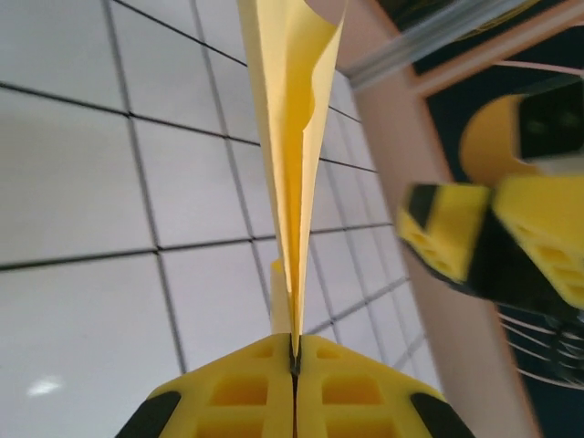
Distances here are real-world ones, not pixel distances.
What's the straight distance from pixel (89, 335) over to pixel (52, 179)?

3.5in

Guess how far pixel (105, 188) is from the lens.

8.9in

Okay, pixel (537, 372) versus pixel (52, 179): which one's closer to the camera?

Pixel (52, 179)

Looking at this photo, is pixel (520, 386) or pixel (89, 335) farther from where the picture was taken?

Pixel (520, 386)

What distance is there between pixel (321, 386) and pixel (105, 188)?

8.1in

What is the depth value of pixel (36, 290)?

7.0in

Guess how far pixel (321, 386) is from the lens.

2.6in

